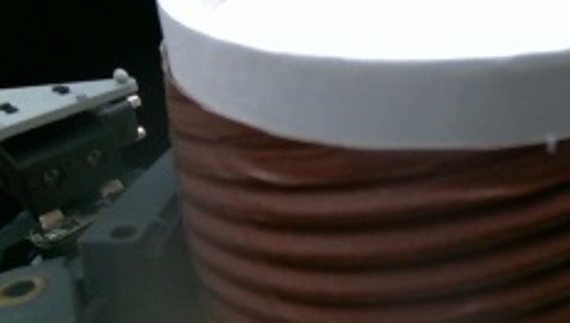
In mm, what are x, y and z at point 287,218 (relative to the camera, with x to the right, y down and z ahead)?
(0, 6, 56)

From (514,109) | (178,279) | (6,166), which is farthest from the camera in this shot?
(6,166)

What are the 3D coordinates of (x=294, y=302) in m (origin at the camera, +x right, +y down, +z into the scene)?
(0.001, 0.015, 0.060)

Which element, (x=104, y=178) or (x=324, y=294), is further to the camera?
(x=104, y=178)

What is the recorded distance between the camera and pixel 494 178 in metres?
0.05

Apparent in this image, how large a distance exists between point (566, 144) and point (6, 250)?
0.25 m

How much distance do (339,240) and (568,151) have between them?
24mm

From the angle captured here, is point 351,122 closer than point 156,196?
Yes

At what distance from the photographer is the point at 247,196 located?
0.06m

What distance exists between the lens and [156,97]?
127.2 centimetres

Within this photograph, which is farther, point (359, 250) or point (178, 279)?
point (178, 279)

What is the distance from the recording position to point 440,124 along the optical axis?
0.05 meters

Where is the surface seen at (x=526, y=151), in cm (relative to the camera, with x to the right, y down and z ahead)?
(2.2, -0.1, 4.7)

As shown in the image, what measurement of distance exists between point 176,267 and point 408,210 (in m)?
0.04

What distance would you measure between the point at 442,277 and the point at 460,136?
1.5 cm

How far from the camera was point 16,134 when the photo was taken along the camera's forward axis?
0.24 meters

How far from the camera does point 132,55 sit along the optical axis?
1.24 meters

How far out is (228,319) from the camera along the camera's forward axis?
2.70 inches

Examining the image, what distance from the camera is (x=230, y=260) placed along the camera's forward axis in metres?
0.06

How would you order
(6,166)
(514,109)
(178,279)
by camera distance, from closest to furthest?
1. (514,109)
2. (178,279)
3. (6,166)

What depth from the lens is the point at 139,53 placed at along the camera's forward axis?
1238 millimetres

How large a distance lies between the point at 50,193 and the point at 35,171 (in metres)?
0.01
